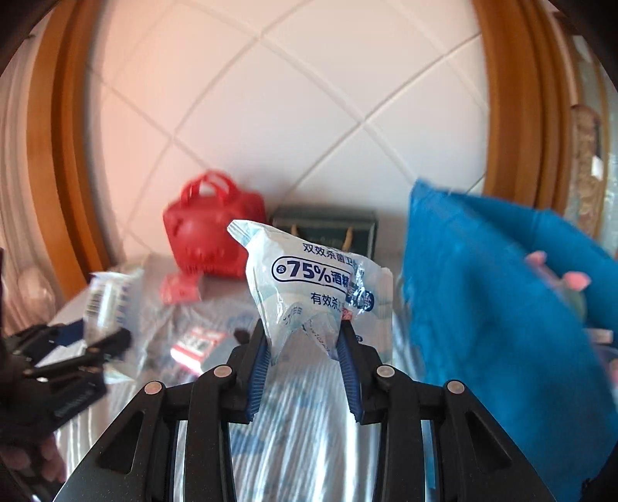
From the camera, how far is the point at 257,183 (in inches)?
26.95

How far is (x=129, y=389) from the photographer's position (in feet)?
1.063

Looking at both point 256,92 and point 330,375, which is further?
point 256,92

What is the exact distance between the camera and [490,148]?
520mm

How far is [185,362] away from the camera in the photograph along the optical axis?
34.8cm

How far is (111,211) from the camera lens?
0.711m

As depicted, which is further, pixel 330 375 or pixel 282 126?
pixel 282 126

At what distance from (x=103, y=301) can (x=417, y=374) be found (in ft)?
1.485

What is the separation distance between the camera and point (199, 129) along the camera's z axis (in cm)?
59.5

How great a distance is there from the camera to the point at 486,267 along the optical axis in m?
0.162

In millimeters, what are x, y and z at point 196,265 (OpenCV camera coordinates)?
(-302, 8, 624)

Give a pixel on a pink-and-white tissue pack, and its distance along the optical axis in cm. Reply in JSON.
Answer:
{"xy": [197, 344], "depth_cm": 36.7}

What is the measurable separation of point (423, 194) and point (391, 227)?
0.402m

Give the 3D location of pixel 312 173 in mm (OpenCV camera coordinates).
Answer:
(23, -264, 669)

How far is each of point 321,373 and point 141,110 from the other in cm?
93.2

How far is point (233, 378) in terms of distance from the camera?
2.76 inches

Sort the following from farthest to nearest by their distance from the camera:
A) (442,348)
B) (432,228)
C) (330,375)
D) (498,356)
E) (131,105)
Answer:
(131,105)
(330,375)
(432,228)
(442,348)
(498,356)

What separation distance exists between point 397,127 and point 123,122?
921mm

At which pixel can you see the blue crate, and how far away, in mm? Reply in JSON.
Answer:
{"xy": [483, 309], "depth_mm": 158}
